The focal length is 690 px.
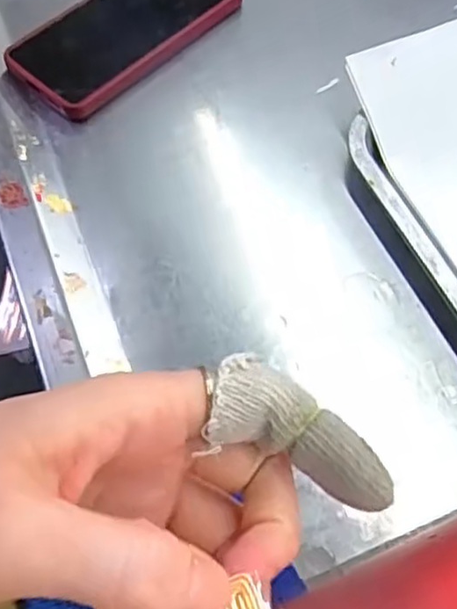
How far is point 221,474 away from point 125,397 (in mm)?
48

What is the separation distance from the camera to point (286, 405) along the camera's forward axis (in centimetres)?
20.6

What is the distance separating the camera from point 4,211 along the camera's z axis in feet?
1.310

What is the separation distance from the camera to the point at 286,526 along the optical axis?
20.5 centimetres

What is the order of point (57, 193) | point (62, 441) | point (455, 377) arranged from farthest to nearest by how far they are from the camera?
point (57, 193)
point (455, 377)
point (62, 441)

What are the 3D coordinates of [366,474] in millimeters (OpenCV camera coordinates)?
(39, 48, 205)

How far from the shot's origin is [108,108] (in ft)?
1.463

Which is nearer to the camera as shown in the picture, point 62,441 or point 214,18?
point 62,441

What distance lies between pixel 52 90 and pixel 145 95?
62 mm

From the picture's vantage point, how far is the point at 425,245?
0.372m

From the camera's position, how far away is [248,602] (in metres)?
0.188

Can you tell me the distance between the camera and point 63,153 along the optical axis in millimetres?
428

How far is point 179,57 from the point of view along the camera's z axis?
18.32 inches

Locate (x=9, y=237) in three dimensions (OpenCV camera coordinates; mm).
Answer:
(-129, -40, 398)

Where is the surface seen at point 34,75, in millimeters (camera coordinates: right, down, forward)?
(-127, -150, 433)

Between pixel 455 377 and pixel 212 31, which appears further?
pixel 212 31

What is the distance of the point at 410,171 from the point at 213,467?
256 millimetres

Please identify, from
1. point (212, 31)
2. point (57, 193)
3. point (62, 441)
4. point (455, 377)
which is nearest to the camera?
point (62, 441)

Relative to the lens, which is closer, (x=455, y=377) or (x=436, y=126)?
(x=455, y=377)

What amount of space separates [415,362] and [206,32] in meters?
0.277

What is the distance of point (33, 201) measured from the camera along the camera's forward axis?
1.330 feet

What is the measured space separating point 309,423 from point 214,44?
13.77 inches

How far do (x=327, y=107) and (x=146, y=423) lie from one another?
321 mm
